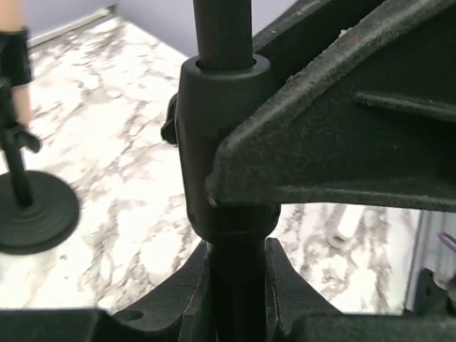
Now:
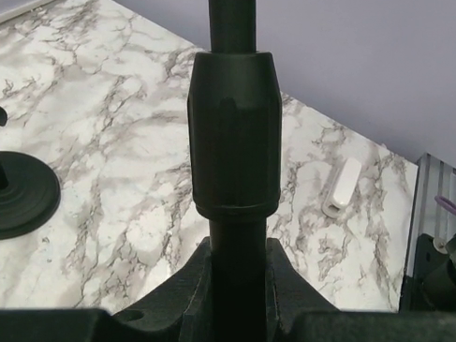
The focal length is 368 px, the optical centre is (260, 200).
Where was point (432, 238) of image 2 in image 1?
[432, 273]
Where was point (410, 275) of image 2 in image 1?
[410, 308]
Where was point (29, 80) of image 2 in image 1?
[57, 101]
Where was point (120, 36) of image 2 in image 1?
[143, 61]
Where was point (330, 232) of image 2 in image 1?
[333, 263]
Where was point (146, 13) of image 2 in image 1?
[168, 40]
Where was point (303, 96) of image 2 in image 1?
hidden
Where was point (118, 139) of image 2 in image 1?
[136, 162]
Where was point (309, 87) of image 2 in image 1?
hidden
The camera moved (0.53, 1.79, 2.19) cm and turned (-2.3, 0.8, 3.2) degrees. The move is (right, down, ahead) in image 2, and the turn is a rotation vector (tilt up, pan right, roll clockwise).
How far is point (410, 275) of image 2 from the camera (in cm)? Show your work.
In image 1: (410, 308)
Lens distortion: small
With the camera's turn undone = (410, 308) rotated by (2.3, -0.8, -3.2) degrees = (408, 283)
Parallax in y = 283 - 275 = 8 px, too small to triangulate
Estimated depth ≈ 53.2 cm
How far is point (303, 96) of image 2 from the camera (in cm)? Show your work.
In image 1: hidden, so can't triangulate
Estimated depth ≈ 71.8 cm
